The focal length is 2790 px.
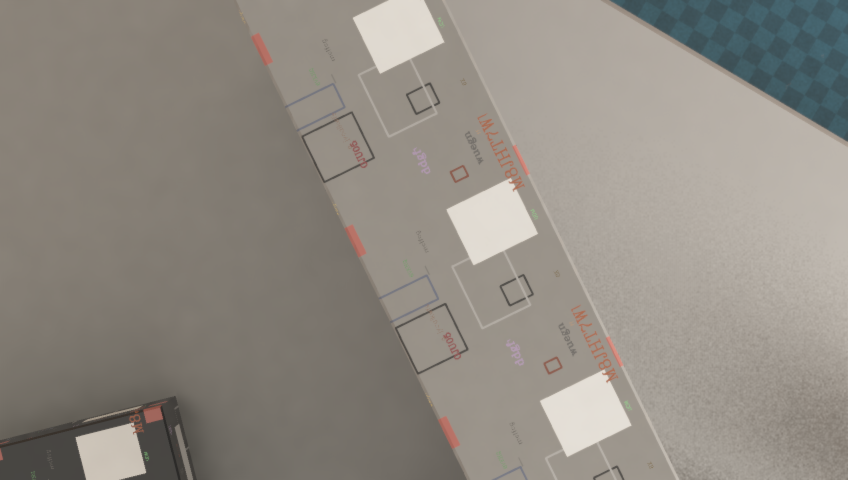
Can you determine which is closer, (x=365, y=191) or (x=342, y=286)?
(x=365, y=191)

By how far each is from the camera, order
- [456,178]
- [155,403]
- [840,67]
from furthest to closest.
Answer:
[840,67] > [155,403] > [456,178]

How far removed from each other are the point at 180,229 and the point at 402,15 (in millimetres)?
322

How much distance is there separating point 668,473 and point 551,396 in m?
0.039

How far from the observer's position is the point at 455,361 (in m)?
0.772

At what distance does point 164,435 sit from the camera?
1.018m

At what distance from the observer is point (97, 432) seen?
101.8 cm

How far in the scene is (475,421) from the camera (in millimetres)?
772

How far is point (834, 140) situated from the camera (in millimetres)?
1076

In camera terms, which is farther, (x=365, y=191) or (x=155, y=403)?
(x=155, y=403)

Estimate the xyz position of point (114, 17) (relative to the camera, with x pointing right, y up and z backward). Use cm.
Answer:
(-11.9, 8.6, -107.6)

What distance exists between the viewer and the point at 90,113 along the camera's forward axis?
3.530 feet

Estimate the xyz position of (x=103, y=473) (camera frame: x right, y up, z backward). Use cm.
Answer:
(-11.7, -8.5, -101.8)

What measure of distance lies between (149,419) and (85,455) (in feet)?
0.088

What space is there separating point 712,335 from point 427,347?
32.4 cm

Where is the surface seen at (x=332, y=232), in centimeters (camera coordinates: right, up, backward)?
(-3.5, 0.3, -107.6)

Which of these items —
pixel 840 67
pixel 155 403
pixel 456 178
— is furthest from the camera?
pixel 840 67

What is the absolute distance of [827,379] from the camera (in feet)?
3.531

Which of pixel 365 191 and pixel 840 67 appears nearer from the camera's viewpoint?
pixel 365 191

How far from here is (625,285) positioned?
3.530 ft

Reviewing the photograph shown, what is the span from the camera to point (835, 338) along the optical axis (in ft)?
3.531

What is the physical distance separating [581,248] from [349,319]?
0.307ft

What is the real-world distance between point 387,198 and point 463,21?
314mm
